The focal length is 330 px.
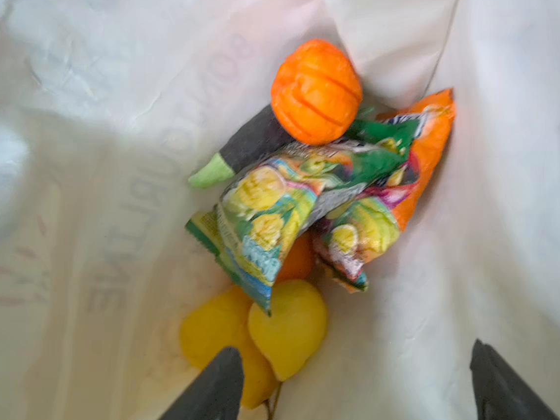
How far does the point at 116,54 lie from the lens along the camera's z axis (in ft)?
0.682

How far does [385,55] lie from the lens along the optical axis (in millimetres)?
198

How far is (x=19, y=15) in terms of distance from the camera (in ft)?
0.563

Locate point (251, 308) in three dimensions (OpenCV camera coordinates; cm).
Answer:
(-1.7, 6.5, 25.7)

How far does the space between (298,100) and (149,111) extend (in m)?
0.103

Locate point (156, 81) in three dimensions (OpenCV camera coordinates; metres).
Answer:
(-0.077, -0.080, 0.233)

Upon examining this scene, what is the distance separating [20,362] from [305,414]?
0.155 meters

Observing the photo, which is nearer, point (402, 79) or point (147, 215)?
point (402, 79)

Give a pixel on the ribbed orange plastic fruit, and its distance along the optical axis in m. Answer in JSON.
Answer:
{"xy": [317, 90], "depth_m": 0.216}

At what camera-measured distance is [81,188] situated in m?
0.235

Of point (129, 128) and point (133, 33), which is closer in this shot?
point (133, 33)

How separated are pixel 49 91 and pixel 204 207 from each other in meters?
0.122

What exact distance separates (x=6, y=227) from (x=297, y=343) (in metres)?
0.170

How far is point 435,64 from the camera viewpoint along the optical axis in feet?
0.680

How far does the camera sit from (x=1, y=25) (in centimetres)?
17.2

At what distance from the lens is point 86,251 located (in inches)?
9.45

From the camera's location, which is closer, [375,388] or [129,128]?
[375,388]

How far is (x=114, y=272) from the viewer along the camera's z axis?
25.6 cm
